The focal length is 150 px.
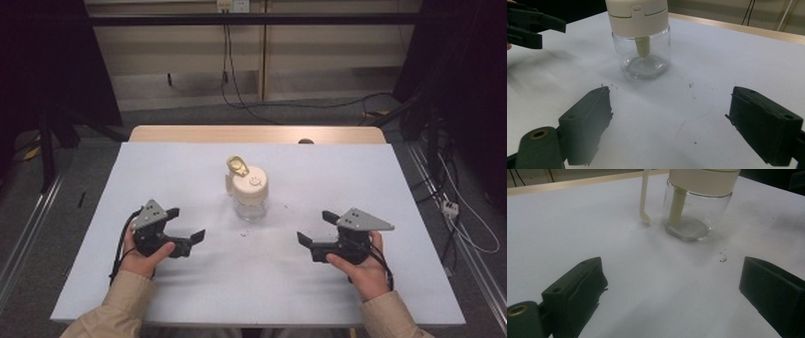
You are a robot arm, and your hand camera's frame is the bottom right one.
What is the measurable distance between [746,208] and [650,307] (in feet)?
1.008

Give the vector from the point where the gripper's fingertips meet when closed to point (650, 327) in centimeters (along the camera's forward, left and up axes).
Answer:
(1.5, 1.4, -5.5)

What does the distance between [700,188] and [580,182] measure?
1.135 feet

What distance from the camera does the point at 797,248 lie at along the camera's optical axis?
23.9 cm

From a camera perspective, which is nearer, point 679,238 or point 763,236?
point 679,238

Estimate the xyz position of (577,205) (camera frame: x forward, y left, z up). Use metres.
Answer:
(0.257, 0.133, 0.081)

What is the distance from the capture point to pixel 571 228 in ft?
0.696

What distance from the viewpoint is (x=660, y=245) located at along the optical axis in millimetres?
207

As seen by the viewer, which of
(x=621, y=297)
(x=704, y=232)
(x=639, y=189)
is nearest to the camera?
(x=621, y=297)

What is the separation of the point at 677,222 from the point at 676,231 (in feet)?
0.045

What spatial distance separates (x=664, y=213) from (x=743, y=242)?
129 mm

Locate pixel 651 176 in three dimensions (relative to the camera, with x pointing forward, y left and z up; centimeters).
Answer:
(40.5, 1.1, 20.4)

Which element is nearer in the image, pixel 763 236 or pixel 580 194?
pixel 763 236

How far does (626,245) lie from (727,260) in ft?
0.443

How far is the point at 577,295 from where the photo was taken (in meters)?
0.066

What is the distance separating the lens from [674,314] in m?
0.139

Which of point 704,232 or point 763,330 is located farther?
point 704,232

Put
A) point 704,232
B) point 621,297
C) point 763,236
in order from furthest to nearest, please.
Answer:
point 763,236, point 704,232, point 621,297

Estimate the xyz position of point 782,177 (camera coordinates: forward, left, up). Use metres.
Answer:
(0.703, -0.588, 0.351)

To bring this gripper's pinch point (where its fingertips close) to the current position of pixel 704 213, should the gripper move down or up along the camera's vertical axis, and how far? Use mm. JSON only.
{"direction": "up", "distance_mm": 57}

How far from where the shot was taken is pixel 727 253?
20.9 cm

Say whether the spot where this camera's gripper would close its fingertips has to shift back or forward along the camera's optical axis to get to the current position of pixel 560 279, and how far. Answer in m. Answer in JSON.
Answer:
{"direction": "back", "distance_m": 0.046}

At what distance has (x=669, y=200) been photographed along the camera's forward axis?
7.77 inches

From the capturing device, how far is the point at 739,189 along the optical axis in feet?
1.356

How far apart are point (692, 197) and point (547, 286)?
178mm

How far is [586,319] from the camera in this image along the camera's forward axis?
7.2 centimetres

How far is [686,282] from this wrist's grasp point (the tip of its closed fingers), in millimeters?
63
